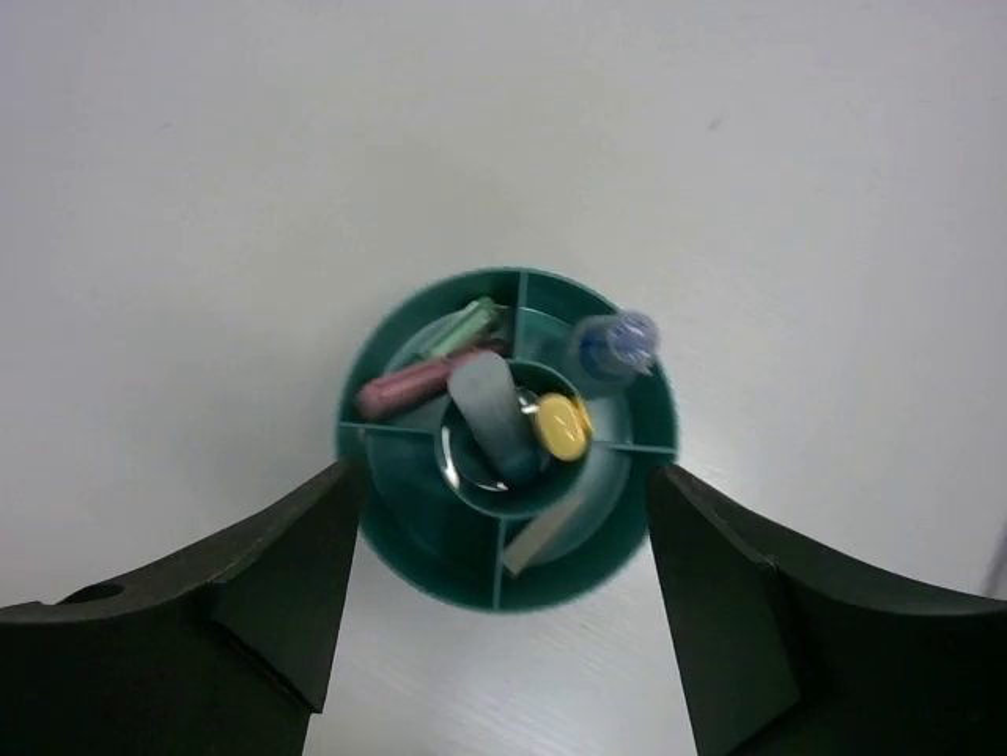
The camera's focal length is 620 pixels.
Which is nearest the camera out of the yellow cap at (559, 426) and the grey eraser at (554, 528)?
the yellow cap
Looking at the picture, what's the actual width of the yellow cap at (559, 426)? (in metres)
0.018 metres
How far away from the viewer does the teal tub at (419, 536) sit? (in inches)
12.1 inches
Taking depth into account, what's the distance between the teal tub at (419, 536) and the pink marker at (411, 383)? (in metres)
0.079 metres
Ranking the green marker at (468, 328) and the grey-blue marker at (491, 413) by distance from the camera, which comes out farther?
the green marker
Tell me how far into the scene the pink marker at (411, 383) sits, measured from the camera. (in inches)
11.2 inches
